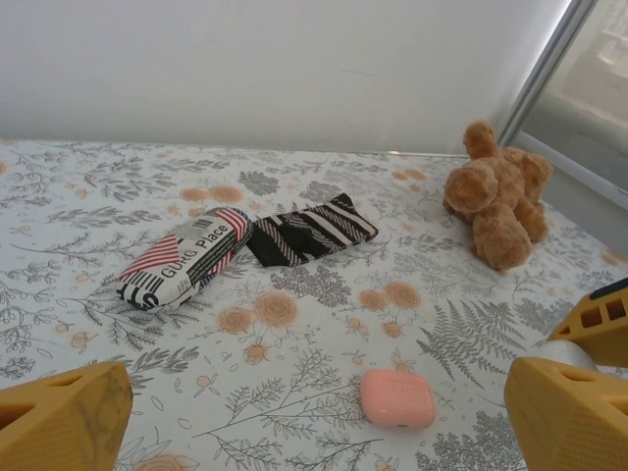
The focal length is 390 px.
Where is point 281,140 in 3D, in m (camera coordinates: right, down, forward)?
(-0.052, -0.172, 0.699)

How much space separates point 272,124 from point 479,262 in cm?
40.3

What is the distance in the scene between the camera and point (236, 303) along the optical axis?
36.1 cm

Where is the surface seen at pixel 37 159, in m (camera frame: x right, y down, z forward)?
(-0.328, -0.092, 0.461)

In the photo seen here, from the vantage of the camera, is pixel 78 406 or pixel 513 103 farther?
pixel 513 103

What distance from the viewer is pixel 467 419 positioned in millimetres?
322

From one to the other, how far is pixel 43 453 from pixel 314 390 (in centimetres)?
26.4

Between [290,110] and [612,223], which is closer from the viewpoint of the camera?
[290,110]

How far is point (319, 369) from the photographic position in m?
0.33

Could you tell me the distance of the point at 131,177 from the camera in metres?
0.48

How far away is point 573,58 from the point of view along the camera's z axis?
790 mm

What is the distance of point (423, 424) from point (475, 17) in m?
0.70

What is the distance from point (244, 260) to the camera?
41.0 centimetres

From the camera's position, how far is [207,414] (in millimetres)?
275

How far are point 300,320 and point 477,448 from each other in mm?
178

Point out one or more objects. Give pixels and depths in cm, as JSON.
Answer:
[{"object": "pink case", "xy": [397, 398], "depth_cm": 29.9}]

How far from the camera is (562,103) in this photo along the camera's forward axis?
81.9 cm

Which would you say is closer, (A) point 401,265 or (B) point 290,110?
(A) point 401,265
